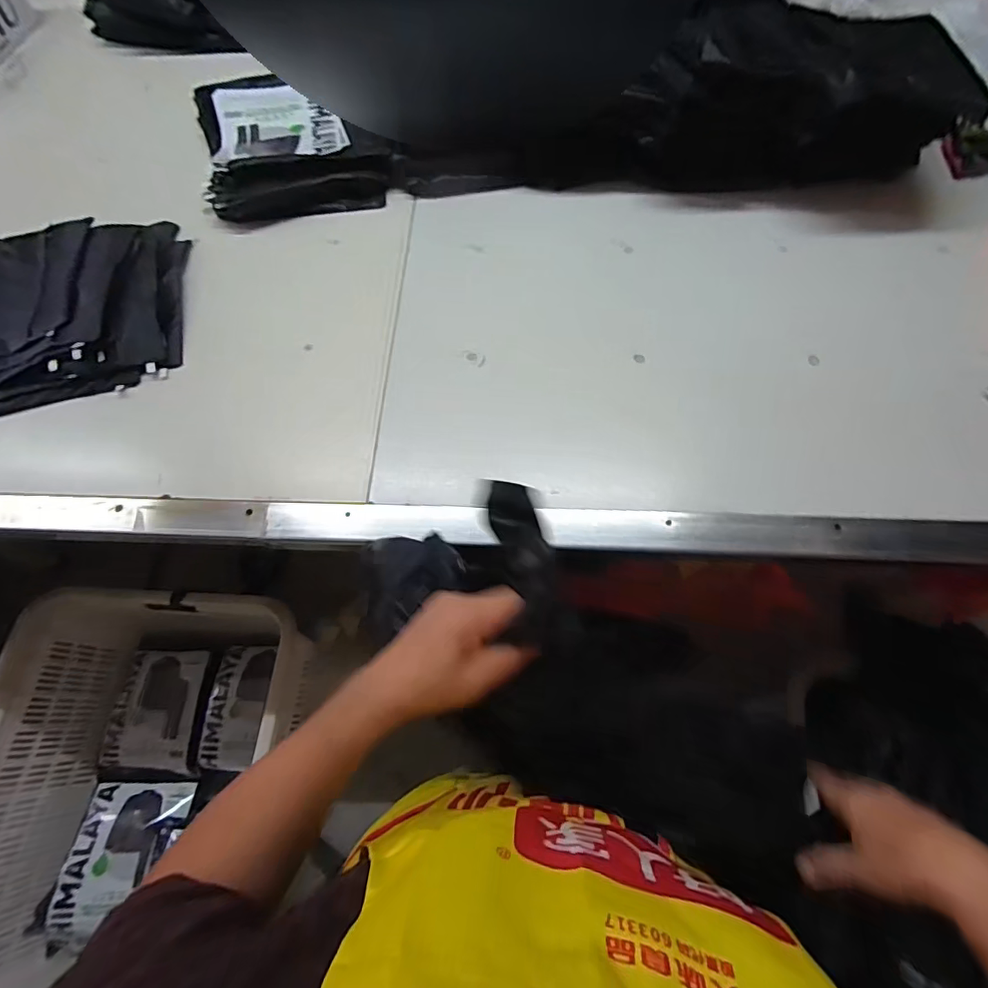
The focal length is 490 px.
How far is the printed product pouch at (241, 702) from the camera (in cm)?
114.8
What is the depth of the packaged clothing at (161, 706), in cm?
113.2
